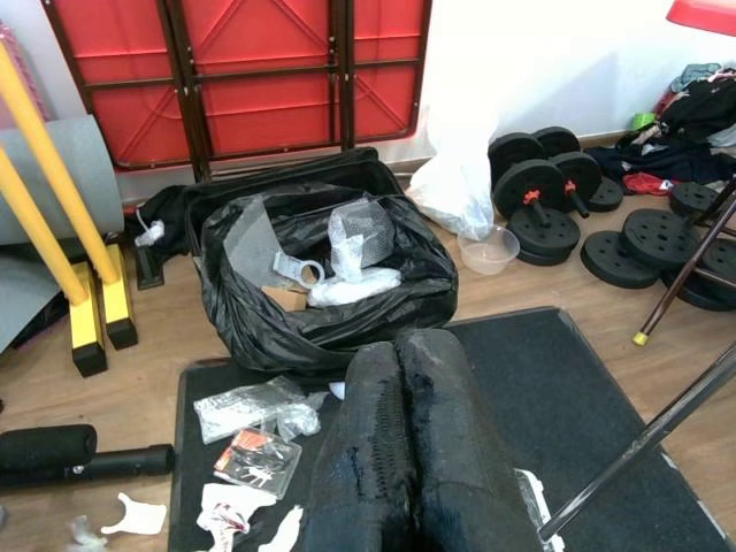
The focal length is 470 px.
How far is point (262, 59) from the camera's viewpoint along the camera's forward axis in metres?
1.06

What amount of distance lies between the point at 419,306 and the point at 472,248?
42.0cm

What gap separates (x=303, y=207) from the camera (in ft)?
3.24

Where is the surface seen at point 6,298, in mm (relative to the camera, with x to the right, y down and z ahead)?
(-736, 53, 932)

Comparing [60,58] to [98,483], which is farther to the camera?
[60,58]

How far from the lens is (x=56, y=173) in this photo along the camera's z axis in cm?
87.3

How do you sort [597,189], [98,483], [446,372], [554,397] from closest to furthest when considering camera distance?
[446,372] < [98,483] < [554,397] < [597,189]

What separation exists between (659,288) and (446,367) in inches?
53.40

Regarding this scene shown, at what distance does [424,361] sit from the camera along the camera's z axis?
80 mm

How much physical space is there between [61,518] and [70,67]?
85.0 cm

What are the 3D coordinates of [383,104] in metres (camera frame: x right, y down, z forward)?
(0.031, -0.449, 1.238)

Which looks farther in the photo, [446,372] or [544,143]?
[544,143]

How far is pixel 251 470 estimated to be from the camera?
0.80m

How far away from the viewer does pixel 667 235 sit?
49.49 inches

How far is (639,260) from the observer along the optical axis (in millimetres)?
1218

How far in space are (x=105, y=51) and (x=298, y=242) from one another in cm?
55.7

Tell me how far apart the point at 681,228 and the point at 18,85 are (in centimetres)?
154.3

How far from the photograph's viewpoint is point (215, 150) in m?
1.16

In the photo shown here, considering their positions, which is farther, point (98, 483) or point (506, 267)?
point (506, 267)

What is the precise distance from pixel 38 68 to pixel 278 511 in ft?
3.27

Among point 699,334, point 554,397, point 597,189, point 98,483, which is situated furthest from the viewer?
point 597,189

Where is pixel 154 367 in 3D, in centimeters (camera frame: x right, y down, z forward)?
(-45.2, 19.8, 96.5)

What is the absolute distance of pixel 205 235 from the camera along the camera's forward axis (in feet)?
2.88
